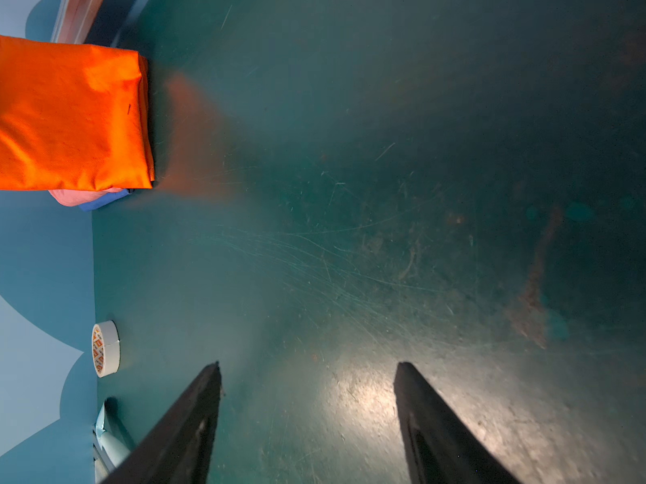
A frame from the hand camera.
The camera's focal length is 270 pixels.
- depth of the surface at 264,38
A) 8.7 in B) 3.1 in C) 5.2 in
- A) 8.7 in
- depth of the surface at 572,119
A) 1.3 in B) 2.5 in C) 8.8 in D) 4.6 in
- D) 4.6 in
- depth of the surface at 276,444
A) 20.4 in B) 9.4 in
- B) 9.4 in
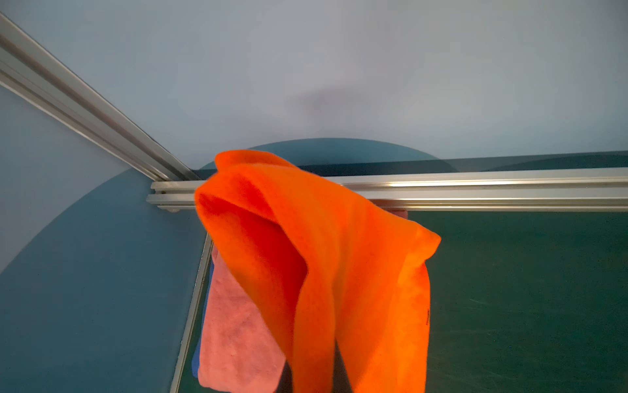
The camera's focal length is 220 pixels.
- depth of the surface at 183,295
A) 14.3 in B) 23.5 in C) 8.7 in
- A) 14.3 in
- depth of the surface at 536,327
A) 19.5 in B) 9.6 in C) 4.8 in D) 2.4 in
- B) 9.6 in
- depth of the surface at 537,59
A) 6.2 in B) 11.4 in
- A) 6.2 in
